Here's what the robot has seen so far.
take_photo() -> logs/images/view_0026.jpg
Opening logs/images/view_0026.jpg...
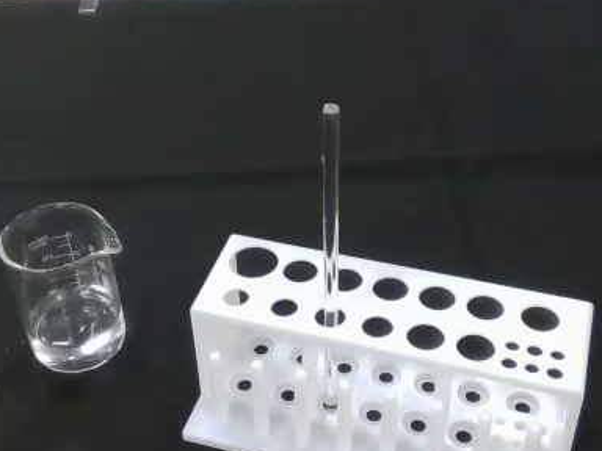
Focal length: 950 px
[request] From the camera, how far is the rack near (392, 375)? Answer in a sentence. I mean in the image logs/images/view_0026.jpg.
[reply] Seen from the camera, the rack near (392, 375) lies at a depth of 552 millimeters.
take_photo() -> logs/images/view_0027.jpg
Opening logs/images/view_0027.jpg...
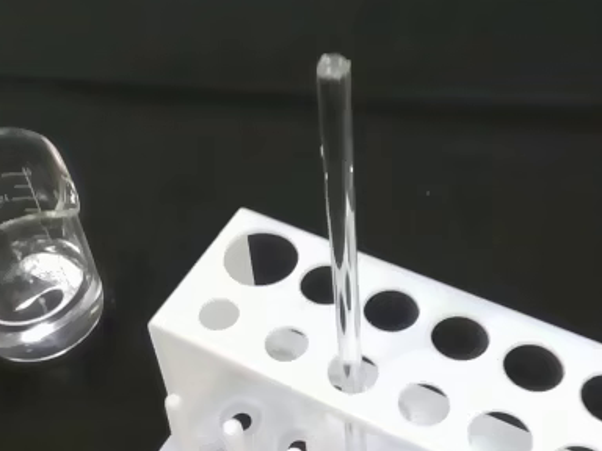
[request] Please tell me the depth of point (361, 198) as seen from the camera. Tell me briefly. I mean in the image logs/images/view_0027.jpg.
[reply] Measured from the camera, point (361, 198) is 533 millimeters away.
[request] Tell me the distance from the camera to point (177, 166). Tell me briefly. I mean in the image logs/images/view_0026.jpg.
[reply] In camera coordinates, point (177, 166) has a depth of 819 millimeters.
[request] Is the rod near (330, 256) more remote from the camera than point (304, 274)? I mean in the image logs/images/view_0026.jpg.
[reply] no
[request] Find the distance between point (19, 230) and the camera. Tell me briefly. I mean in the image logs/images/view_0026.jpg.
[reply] The depth at point (19, 230) is 625 millimeters.
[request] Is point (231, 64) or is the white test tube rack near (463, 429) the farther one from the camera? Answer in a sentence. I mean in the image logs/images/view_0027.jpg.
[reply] As for point (231, 64) and the white test tube rack near (463, 429), the farther away is point (231, 64).
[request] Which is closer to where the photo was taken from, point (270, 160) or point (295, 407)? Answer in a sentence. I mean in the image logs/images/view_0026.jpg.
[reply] Of point (270, 160) and point (295, 407), the lower depth value goes to point (295, 407).
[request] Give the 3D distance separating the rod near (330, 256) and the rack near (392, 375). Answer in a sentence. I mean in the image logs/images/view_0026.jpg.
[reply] In the real scene, the rod near (330, 256) and the rack near (392, 375) are separated by 88 millimeters, point to point.
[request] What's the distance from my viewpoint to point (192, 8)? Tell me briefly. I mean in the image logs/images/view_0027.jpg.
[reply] From the lens, point (192, 8) is about 663 millimeters away.
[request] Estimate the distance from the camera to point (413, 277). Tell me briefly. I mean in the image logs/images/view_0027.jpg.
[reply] Along the camera's viewing axis, point (413, 277) is 383 millimeters out.
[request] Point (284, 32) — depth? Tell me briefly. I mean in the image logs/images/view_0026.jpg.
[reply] The photo places point (284, 32) at a depth of 984 millimeters.
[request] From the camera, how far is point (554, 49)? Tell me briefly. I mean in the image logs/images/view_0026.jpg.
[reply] Point (554, 49) appears at a camera distance of 943 millimeters.
